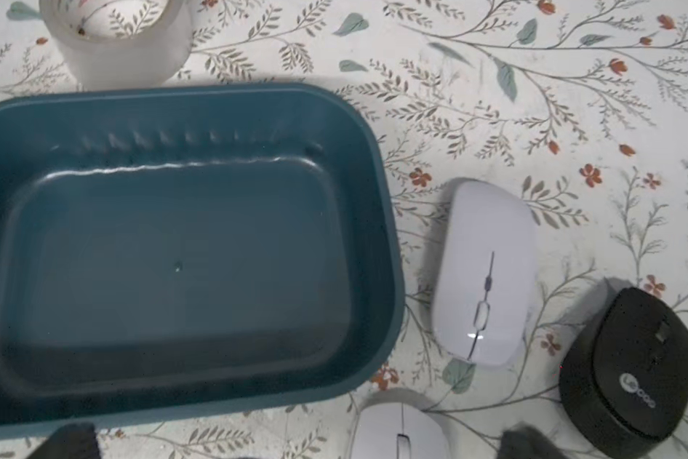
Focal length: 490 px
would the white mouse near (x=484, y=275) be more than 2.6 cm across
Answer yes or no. yes
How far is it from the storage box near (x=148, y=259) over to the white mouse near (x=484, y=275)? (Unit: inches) ~8.2 in
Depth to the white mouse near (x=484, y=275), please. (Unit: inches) ~11.9 in
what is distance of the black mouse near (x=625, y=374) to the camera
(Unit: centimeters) ~28.0 cm
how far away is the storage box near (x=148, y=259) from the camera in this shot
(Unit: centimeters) ~30.8 cm
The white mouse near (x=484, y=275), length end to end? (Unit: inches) ~4.3 in
